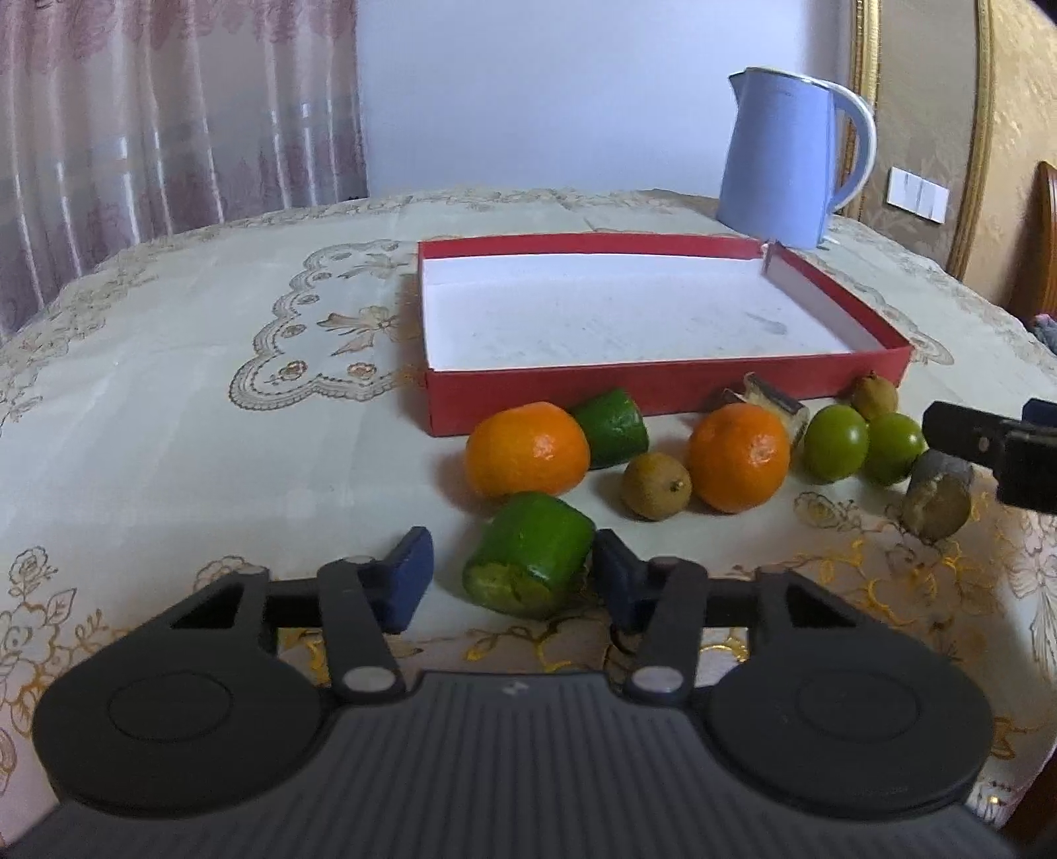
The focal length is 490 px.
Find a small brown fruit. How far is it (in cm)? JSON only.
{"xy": [656, 486], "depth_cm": 17.3}
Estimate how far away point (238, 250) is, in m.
0.462
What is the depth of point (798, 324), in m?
0.333
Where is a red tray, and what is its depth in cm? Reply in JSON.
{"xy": [661, 390], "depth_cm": 22.3}
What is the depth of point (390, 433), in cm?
22.2
